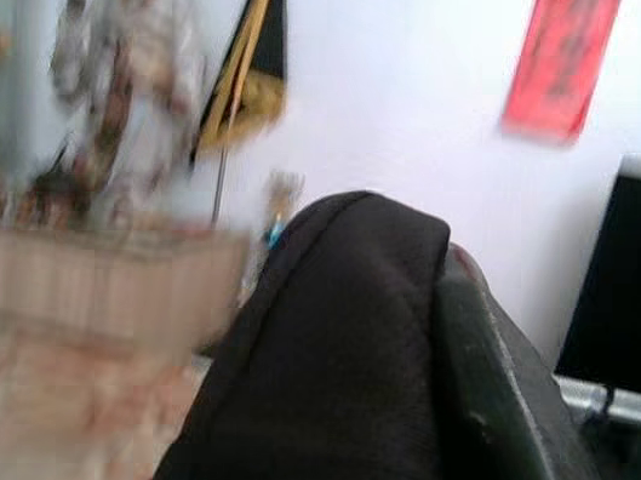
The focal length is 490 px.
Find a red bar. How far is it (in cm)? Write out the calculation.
Pixel: (554, 103)
Edge pixels: (522, 52), (597, 74)
Size in the image = √((597 - 522)² + (74 - 52)²) = 78 px
True size ≈ 18.3 cm
Depth = focal length × true size / size in the image = 490 × 18.3 / 78 = 115.0 cm
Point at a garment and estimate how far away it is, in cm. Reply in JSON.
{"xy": [121, 34], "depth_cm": 113.1}
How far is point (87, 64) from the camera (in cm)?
115.4
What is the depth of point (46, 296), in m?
0.826
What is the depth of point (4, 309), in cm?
78.1
